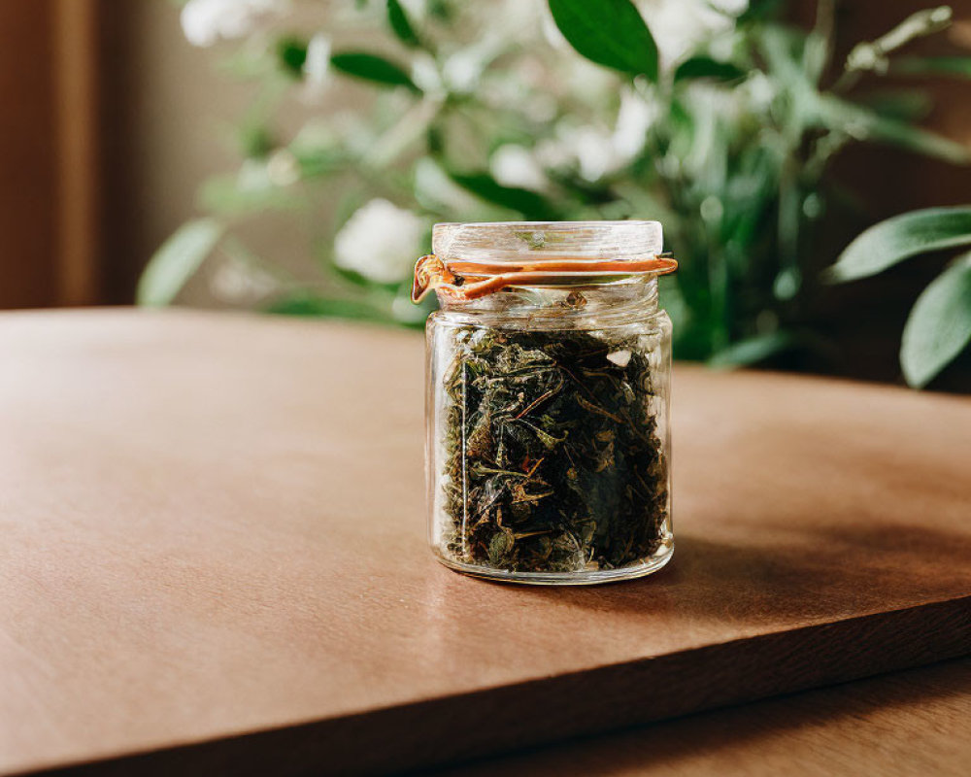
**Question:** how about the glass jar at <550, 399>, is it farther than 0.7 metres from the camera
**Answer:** No.

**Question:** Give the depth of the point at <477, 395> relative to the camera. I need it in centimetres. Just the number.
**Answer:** 39.8

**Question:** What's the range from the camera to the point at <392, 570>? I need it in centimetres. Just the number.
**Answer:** 41.2

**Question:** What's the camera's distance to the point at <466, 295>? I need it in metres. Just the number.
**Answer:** 0.400

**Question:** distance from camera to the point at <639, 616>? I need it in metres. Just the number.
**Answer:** 0.381

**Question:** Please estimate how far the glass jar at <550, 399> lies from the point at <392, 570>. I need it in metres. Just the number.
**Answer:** 0.065

